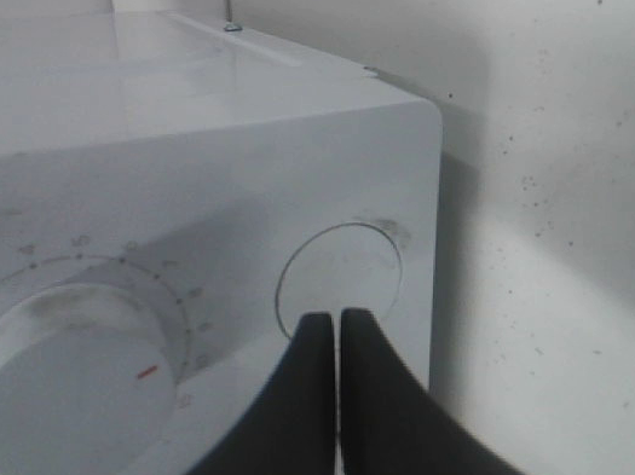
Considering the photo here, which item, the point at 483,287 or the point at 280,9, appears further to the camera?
the point at 280,9

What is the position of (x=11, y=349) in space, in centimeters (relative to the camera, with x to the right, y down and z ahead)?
(-5.5, 2.0, 11.3)

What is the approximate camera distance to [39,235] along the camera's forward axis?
0.118 m

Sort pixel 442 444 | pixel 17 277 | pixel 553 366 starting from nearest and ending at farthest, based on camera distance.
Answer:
pixel 442 444 < pixel 17 277 < pixel 553 366

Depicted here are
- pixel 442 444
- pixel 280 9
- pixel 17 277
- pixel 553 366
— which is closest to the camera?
pixel 442 444

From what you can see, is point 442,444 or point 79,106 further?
point 79,106

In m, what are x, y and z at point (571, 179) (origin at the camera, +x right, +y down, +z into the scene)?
(0.056, -0.013, 0.133)

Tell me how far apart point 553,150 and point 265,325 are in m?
0.078

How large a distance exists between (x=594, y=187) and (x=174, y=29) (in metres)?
0.204

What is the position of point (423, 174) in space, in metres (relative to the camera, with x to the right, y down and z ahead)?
(0.026, -0.015, 0.146)

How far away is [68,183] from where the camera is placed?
0.383 ft

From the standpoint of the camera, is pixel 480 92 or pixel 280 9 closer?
pixel 480 92

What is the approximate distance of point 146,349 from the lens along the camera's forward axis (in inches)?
4.78

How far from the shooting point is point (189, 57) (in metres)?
0.205

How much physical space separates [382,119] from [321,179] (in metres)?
0.021

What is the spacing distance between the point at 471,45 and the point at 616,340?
0.081 meters

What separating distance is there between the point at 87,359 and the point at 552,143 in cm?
10.8

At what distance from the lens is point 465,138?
0.165 m

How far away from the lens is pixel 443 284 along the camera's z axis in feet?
0.613

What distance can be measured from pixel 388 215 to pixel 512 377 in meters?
0.057

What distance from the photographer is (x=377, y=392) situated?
8.9 centimetres

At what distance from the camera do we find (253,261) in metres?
0.138

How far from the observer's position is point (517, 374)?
0.162m
